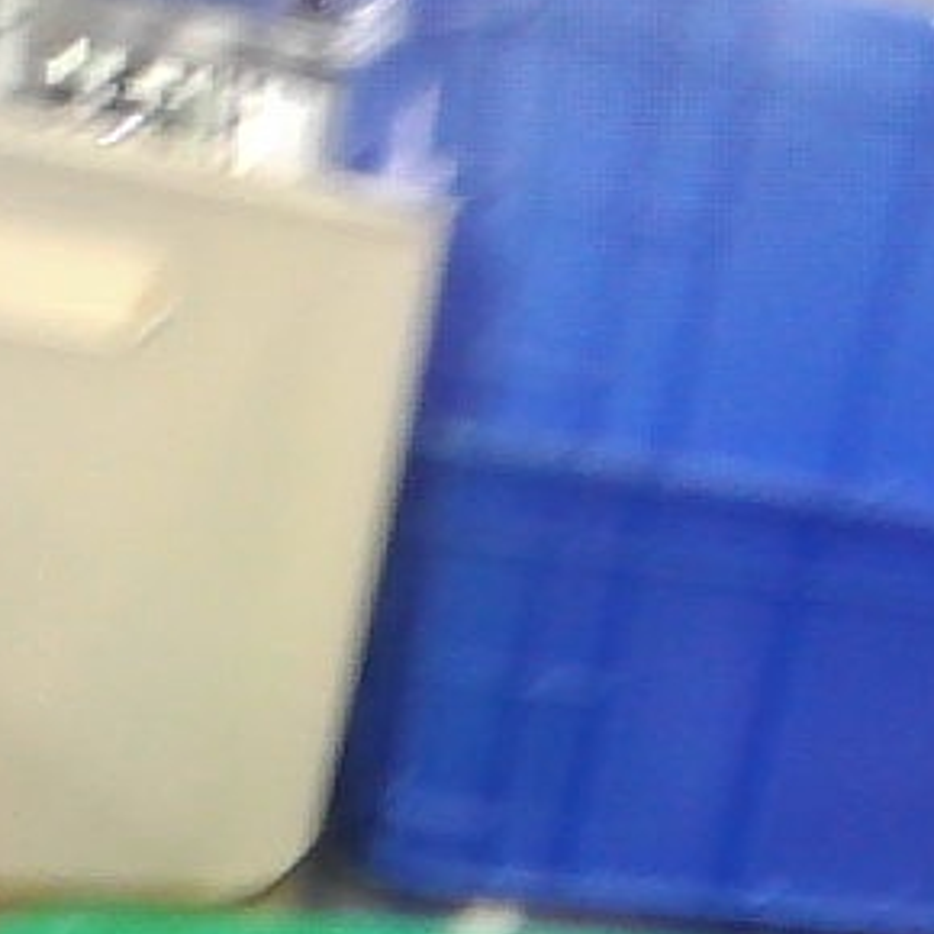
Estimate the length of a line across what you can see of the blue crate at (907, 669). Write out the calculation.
Physical size ≈ 16.2 cm
Endpoints: (870, 925), (932, 508)
Size in pixels = √((932 - 870)² + (925 - 508)²) = 422 px
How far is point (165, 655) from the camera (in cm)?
48.0
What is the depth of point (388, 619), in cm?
54.7
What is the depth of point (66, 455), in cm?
44.8
